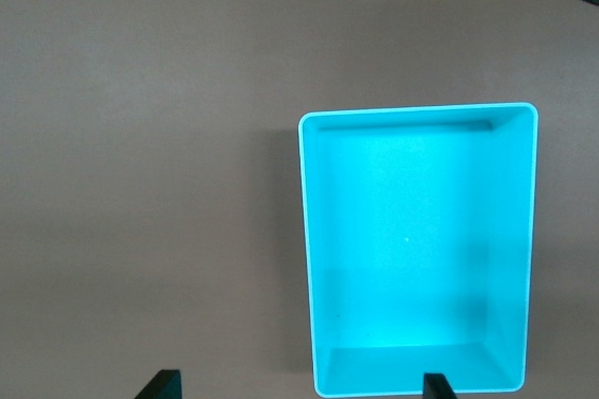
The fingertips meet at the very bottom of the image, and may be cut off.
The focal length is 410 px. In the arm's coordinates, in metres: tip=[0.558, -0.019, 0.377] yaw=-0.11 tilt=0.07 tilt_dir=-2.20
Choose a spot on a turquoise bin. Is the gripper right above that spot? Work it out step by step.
Turquoise bin: pixel (418, 192)
Where the gripper would land: (331, 225)
Offset right in the picture ≈ 0.113 m
Offset up in the picture ≈ 0.043 m
Picture right, in the arm's axes = (cos(yaw), sin(yaw)) = (cos(-0.11), sin(-0.11)) = (0.994, -0.110)
Picture up, in the arm's axes = (-sin(yaw), cos(yaw)) = (0.110, 0.994)
Move = offset right × picture right + offset up × picture up = 0.113 × (0.994, -0.110) + 0.043 × (0.110, 0.994) = (0.117, 0.030) m
Goal = tip + move = (0.558, -0.019) + (0.117, 0.030) = (0.675, 0.011) m
Length of the move = √(0.117² + 0.030²) = 0.121 m
Lined up (within 0.02 m)? 0.121 ≥ 0.02, so no
